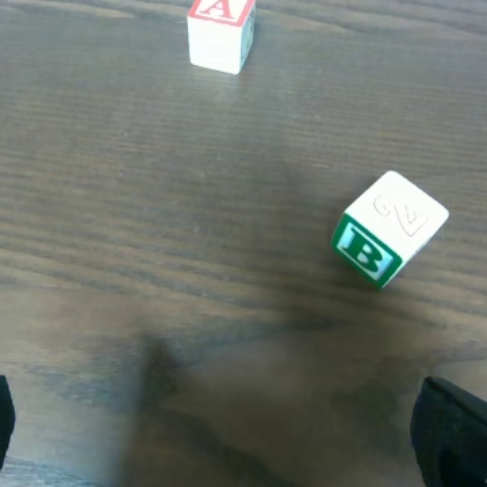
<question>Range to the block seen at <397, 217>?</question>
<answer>about 0.172 metres</answer>
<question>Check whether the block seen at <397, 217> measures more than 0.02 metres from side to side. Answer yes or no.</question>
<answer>yes</answer>
